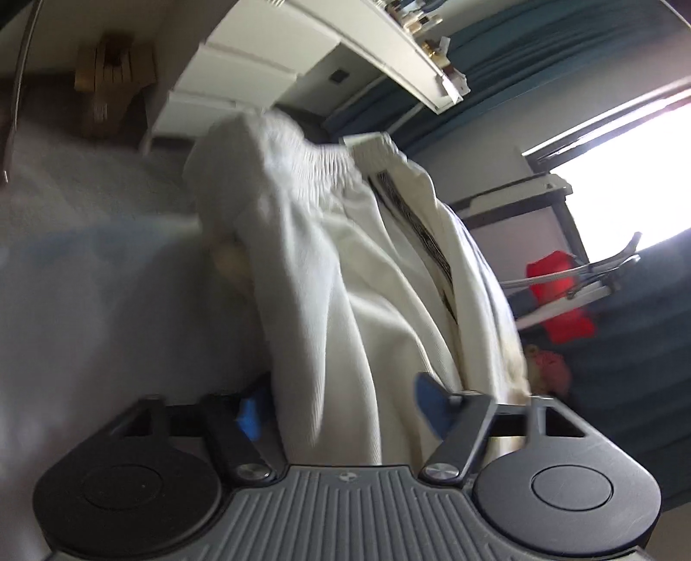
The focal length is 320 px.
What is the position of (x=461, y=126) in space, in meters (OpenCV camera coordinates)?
(0.589, -0.920, 1.443)

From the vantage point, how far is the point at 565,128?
118.5 centimetres

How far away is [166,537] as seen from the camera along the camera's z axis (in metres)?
0.037

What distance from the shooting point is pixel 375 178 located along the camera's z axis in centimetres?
33.9

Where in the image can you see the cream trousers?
[346, 276]

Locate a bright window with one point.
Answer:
[626,160]

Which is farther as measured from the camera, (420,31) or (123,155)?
(420,31)

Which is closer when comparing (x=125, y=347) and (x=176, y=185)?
(x=125, y=347)

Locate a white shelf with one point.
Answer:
(389, 52)

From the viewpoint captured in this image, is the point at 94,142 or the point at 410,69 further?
the point at 410,69

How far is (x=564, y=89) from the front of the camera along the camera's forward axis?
42.89 inches

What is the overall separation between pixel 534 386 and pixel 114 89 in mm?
1848

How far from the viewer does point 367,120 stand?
5.073 ft

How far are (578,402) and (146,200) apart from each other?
209.0 cm

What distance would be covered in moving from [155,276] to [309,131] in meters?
1.658

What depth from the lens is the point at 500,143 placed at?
138.5 centimetres

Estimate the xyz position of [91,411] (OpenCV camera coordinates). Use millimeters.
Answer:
(-112, 47, 101)

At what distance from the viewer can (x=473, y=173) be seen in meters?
1.501

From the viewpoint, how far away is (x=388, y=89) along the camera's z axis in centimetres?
143.7

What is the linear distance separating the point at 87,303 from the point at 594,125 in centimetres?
195.1
